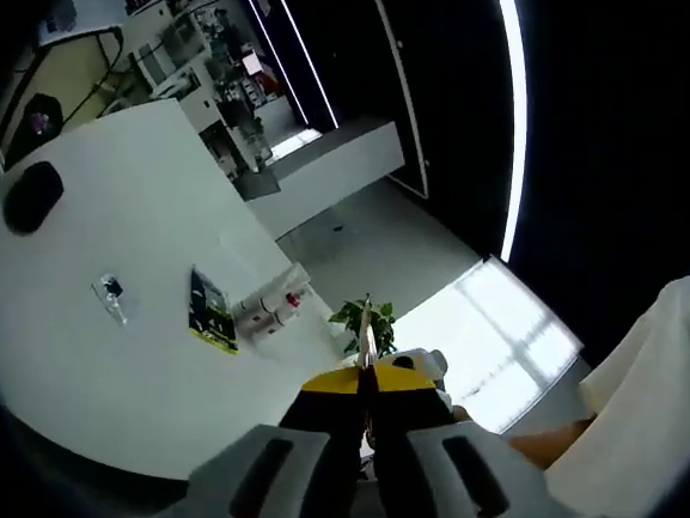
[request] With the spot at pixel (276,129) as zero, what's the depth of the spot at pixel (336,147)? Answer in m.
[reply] About -2.09 m
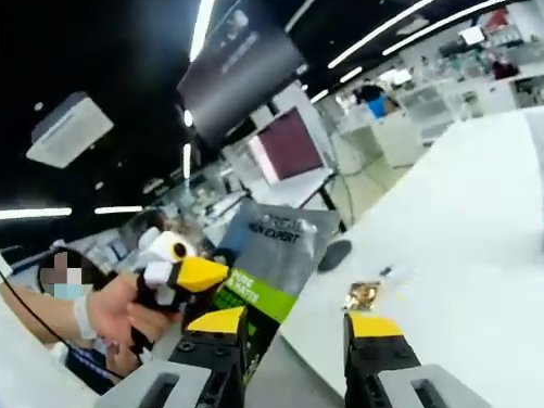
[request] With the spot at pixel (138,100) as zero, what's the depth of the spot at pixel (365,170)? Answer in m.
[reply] About 1.12 m
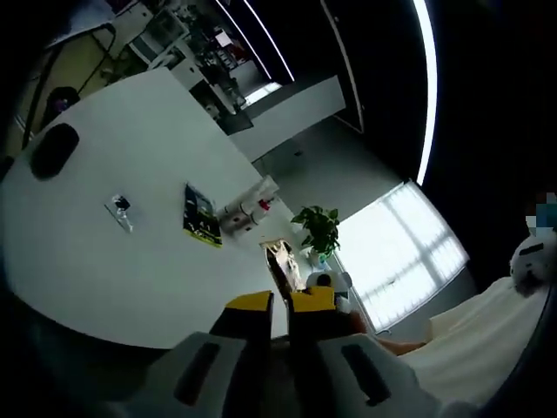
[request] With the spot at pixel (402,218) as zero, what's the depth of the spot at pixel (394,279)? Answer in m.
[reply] About -0.34 m
